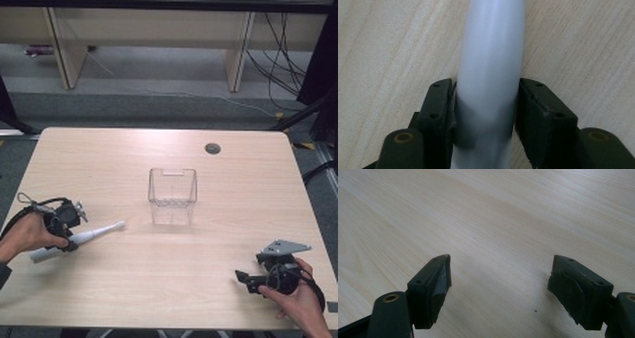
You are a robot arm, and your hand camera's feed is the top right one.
Question: How far is the white handle near x=493, y=42 from me, looking through this camera? A rough figure will do.
Answer: It's 80 mm away.

Question: How far is the spot at pixel x=607, y=74 from me, looking through this camera? A rough figure will do.
Answer: It's 109 mm away.

Question: How far is the spot at pixel x=568, y=153 from me, looking through this camera? A rough figure will do.
Answer: It's 73 mm away.

Question: How far is the spot at pixel x=593, y=2 from me, looking through this camera? A rough figure will do.
Answer: It's 104 mm away.

Question: How far is the spot at pixel x=476, y=156 from me, looking through this camera? A rough figure will do.
Answer: It's 87 mm away.

Question: How far is the spot at pixel x=541, y=42 from me, looking through this camera? A rough figure will do.
Answer: It's 106 mm away.

